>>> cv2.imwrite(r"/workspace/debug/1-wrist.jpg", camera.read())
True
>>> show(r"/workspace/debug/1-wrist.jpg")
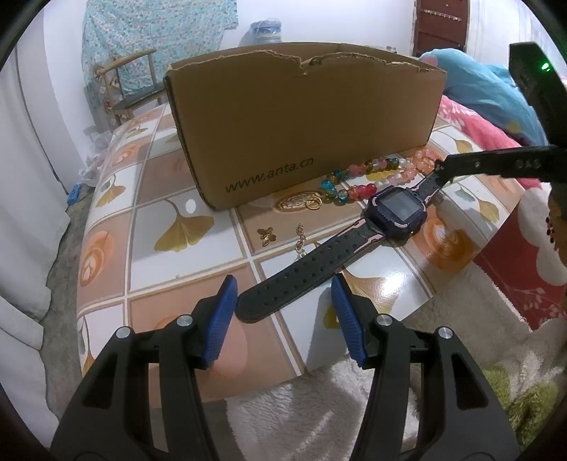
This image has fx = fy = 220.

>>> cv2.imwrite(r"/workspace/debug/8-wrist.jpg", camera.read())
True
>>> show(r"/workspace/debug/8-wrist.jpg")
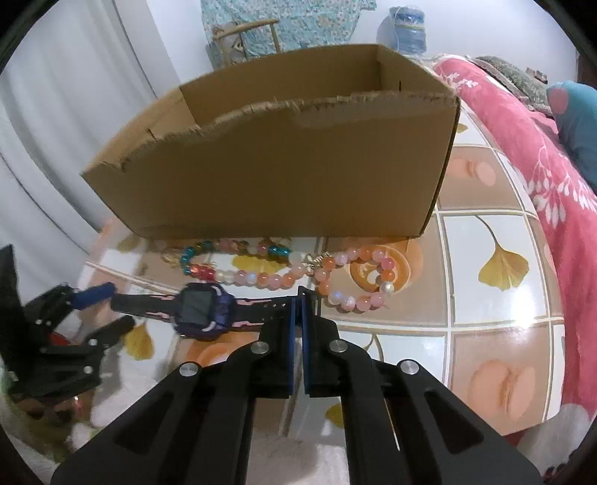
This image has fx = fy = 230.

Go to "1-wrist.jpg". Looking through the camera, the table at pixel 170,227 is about one hundred sixty millimetres away.
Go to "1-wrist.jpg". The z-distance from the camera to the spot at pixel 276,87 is one hundred seventeen millimetres.
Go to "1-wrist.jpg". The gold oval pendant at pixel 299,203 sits one hundred seventy-three millimetres from the camera.
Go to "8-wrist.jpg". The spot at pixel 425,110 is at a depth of eighty-one millimetres.
